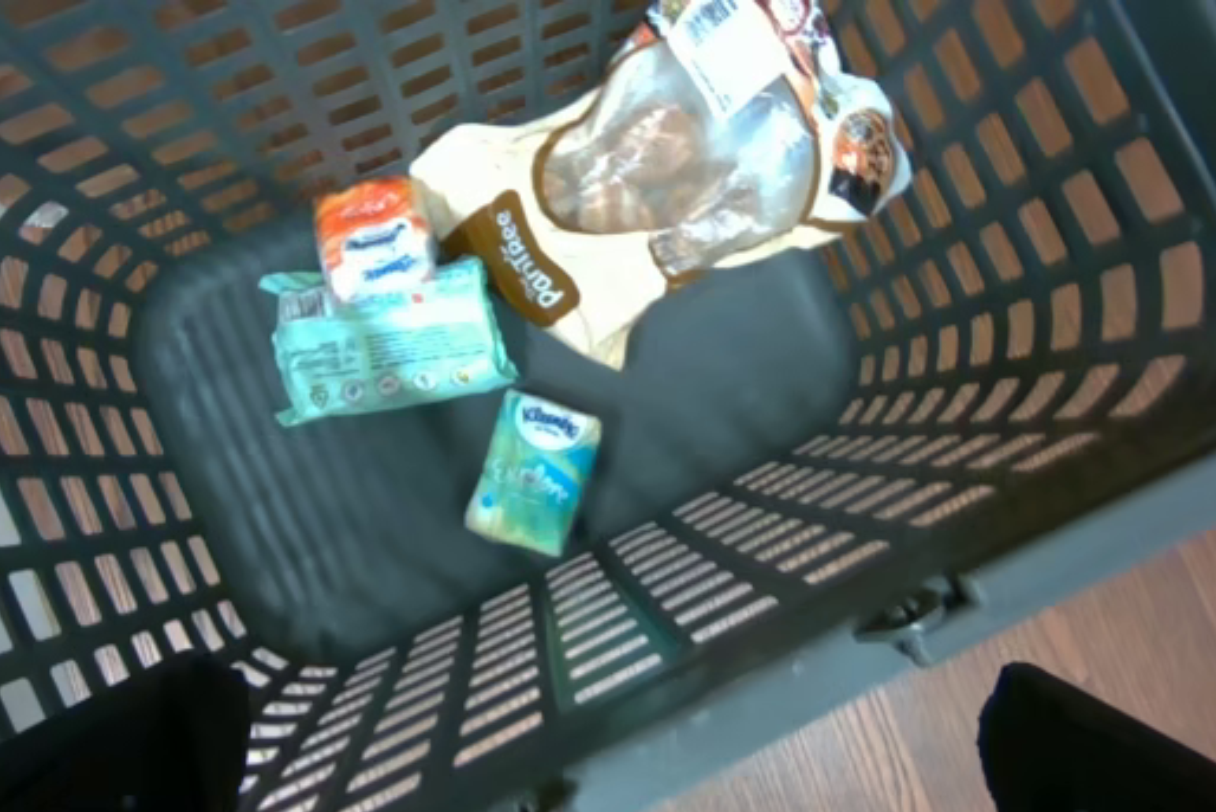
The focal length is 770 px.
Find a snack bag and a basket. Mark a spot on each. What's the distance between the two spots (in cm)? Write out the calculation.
Snack bag: pixel (725, 157), depth ≈ 34.2 cm
Basket: pixel (935, 413), depth ≈ 33.1 cm
Gap in the image plane ≈ 14.5 cm
Depth gap = 34.2 - 33.1 = 1.1 cm
Total distance = sqrt(gap in the image plane^2 + depth gap^2) = sqrt(14.5^2 + 1.1^2) = 14.5 cm
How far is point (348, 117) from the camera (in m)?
0.35
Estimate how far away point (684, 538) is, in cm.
34.1
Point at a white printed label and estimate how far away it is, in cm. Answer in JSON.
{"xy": [725, 43], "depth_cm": 32.4}
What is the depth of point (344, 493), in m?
0.41
